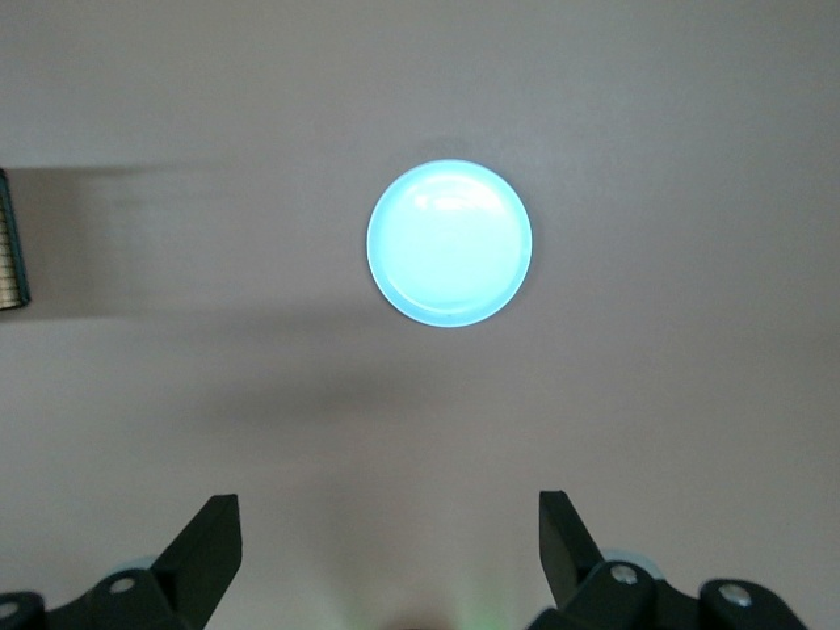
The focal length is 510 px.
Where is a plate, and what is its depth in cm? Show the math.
Pixel: (449, 244)
Edges: (449, 159), (449, 327)
Span in pixels = 327 − 159 = 168 px
Real span ≈ 19.0 cm
Distance = focal length × real span / span in pixels = 510 × 19.0 / 168 = 57.7 cm
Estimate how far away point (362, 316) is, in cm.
60.4
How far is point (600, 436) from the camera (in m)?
0.627
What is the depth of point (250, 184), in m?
0.577
